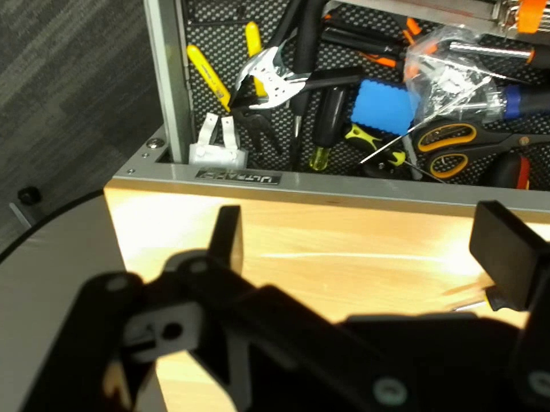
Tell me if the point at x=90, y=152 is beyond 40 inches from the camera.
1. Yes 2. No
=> 1
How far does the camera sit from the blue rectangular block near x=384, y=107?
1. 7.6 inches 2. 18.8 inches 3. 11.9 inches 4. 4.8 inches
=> 2
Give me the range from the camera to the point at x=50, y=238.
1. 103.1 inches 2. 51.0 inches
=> 2
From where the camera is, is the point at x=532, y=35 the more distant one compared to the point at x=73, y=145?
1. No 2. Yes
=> 1
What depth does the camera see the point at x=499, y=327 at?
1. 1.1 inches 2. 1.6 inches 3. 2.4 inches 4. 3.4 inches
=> 4
